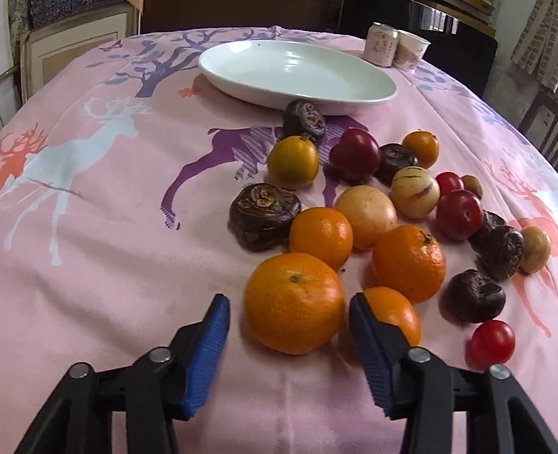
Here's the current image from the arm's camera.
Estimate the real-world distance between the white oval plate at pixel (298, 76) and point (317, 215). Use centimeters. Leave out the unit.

29.8

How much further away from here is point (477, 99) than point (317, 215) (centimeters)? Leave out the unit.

29.7

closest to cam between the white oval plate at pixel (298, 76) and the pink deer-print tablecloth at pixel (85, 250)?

pink deer-print tablecloth

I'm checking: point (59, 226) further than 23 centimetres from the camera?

No.

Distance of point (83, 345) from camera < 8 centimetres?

No.

